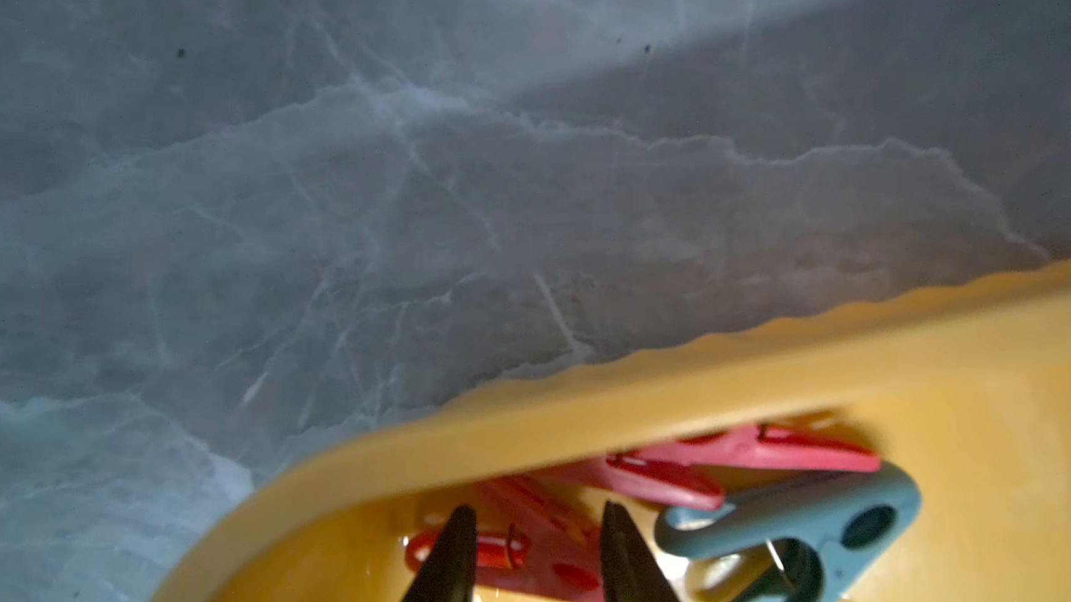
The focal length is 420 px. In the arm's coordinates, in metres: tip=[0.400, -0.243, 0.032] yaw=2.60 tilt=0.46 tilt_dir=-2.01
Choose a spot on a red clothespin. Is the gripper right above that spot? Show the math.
Red clothespin: at (549, 556)
Where the gripper would land: (546, 526)
Gap right in the picture ≈ 0.000 m
Gap up in the picture ≈ -0.006 m
Picture right, in the arm's axes = (cos(yaw), sin(yaw)) = (cos(2.60), sin(2.60)) = (-0.857, 0.516)
Picture up, in the arm's axes = (-sin(yaw), cos(yaw)) = (-0.516, -0.857)
Move = gap right × picture right + gap up × picture up = 0.000 × (-0.857, 0.516) + (-0.006) × (-0.516, -0.857) = (0.003, 0.005) m
Goal = tip + move = (0.400, -0.243) + (0.003, 0.005) = (0.403, -0.238) m
Distance to move = √(0.003² + 0.005²) = 0.006 m
Lined up (within 0.02 m)? 0.006 < 0.02, so yes
